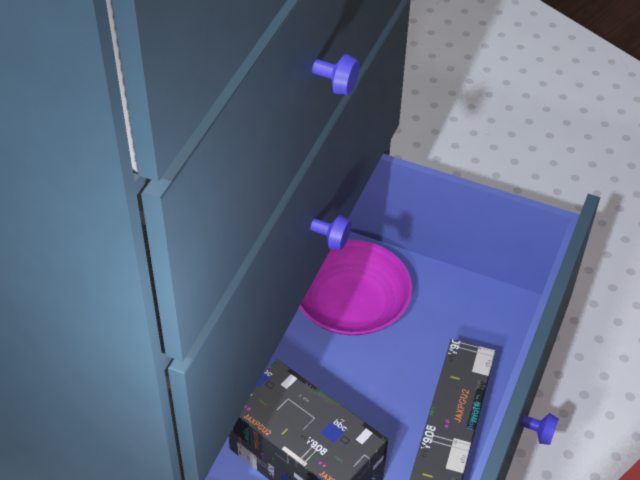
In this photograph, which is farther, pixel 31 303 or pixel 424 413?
pixel 424 413

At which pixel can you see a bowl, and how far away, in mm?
(358,290), 1183 mm

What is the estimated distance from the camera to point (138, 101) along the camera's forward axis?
566 mm

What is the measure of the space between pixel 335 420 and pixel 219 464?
126mm

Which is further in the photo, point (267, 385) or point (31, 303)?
point (267, 385)

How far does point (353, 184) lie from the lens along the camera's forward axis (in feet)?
3.321

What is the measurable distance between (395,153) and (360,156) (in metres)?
0.333

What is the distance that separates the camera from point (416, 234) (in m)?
1.199

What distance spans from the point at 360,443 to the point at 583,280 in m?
0.354

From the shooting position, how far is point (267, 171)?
2.538 ft

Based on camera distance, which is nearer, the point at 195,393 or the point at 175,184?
the point at 175,184

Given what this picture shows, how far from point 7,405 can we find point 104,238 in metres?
0.272

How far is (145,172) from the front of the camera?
60.5 centimetres

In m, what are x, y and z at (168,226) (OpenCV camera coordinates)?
(-0.083, -0.007, 0.639)

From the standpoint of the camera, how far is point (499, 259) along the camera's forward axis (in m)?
1.176

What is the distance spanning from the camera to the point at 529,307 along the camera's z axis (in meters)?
1.178

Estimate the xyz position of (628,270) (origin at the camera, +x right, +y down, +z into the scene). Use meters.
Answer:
(0.324, 0.032, 1.226)

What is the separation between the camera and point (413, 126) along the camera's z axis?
1.361 m
